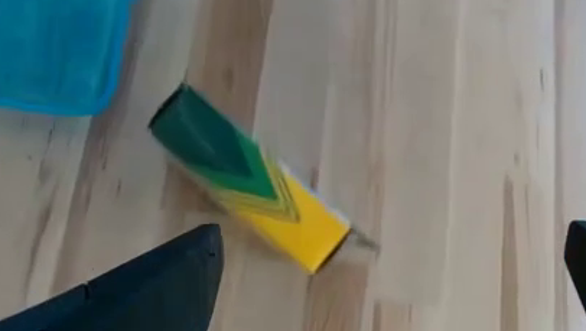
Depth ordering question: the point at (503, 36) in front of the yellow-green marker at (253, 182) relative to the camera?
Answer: No
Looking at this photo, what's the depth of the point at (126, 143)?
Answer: 27.9 centimetres
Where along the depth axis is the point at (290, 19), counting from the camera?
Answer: 31.3 centimetres
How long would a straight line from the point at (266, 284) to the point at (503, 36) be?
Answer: 25.4 centimetres
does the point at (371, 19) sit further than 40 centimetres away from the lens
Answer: No
